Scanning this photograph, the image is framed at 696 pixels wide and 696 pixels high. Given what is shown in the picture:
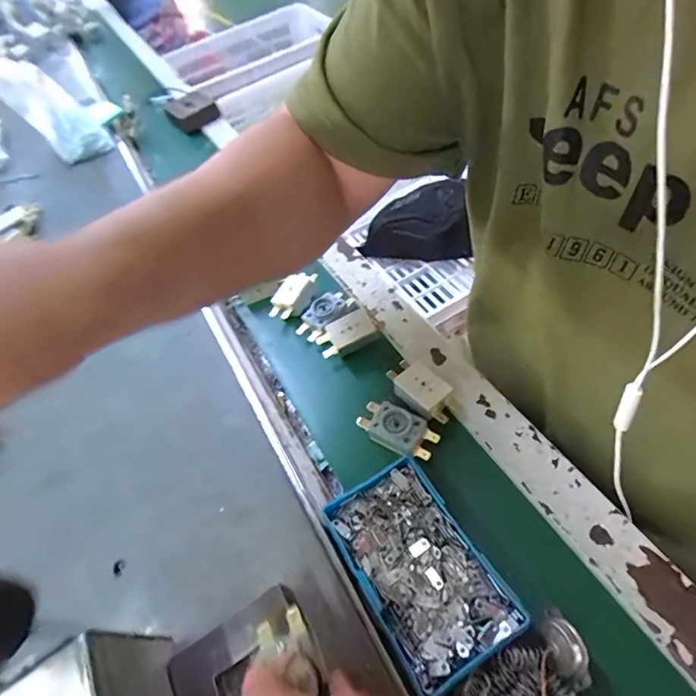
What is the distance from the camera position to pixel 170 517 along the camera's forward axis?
0.291 m

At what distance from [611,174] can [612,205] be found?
0.052 feet

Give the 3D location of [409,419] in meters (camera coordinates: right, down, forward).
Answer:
(0.045, 0.052, 0.318)

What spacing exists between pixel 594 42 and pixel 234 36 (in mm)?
1606

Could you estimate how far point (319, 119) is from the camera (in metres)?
0.294

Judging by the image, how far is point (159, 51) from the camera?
169.3 centimetres

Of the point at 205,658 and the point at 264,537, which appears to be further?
the point at 264,537

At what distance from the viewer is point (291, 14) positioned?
1.714 metres

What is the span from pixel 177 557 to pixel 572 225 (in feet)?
1.026

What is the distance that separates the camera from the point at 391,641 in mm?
242

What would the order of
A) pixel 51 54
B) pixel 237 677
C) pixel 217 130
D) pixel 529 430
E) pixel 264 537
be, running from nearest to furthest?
pixel 237 677
pixel 264 537
pixel 529 430
pixel 217 130
pixel 51 54

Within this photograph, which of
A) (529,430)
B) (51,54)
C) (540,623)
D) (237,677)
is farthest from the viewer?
(51,54)

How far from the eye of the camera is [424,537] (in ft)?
0.895

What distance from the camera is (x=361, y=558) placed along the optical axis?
0.273 meters

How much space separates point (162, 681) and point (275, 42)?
1.892 metres

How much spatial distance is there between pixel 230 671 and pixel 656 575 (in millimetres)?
240

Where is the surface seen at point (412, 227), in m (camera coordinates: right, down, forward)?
(0.103, -0.193, 0.697)

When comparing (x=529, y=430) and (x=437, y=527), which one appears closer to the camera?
(x=437, y=527)

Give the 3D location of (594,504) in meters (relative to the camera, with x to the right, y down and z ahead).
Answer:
(0.157, 0.100, 0.278)

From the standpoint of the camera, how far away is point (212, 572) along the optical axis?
269 millimetres

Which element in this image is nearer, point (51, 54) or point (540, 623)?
point (540, 623)

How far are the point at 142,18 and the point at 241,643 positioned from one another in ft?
6.871

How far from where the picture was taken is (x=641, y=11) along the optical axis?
0.579 ft
